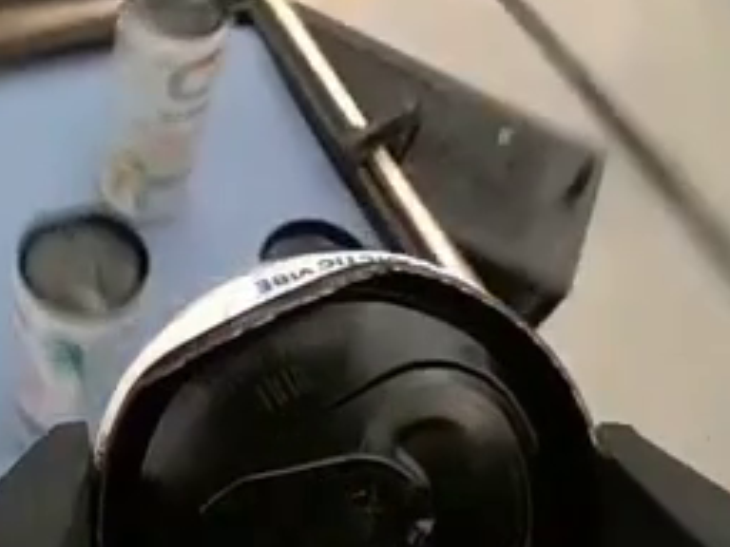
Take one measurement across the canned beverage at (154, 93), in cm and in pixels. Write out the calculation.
Real size ≈ 4.6 cm
Edges: (121, 88), (205, 102)
Size in the image = √((205 − 121)² + (102 − 88)²) = 85 px
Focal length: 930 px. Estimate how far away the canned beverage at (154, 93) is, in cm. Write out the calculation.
Distance from the camera = focal length × real size ÷ size in the image = 930 × 4.6 ÷ 85 = 50.3 cm
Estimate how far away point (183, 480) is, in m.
0.093
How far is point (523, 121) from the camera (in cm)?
108.1
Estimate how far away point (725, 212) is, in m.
1.987
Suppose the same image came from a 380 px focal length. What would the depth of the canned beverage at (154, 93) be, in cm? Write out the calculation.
Distance from the camera = focal length × real size ÷ size in the image = 380 × 4.6 ÷ 85 = 20.6 cm
